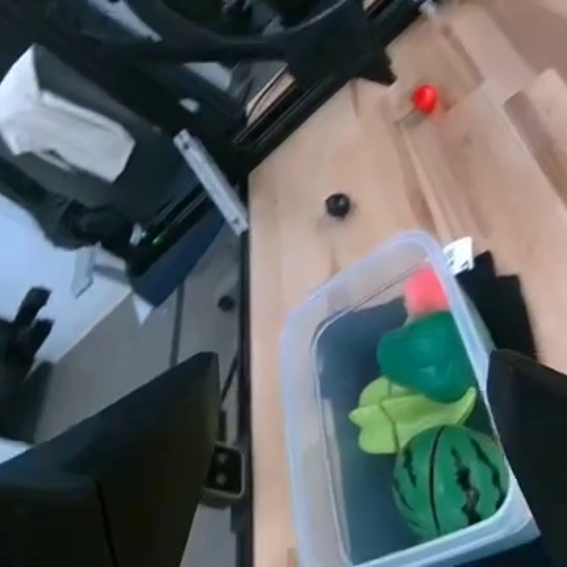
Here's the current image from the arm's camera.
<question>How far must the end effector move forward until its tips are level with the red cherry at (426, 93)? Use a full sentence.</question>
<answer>The approach-axis offset between the TCP and the red cherry at (426, 93) is 0.401 metres.</answer>
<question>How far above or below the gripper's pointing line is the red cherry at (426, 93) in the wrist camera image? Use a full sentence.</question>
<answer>On the wrist cam picture, the red cherry at (426, 93) is away from where the fingers aim, vertically, by 0.055 metres up.</answer>
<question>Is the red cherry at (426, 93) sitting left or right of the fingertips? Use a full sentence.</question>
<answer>The side of the gripper that the red cherry at (426, 93) is on is the right.</answer>
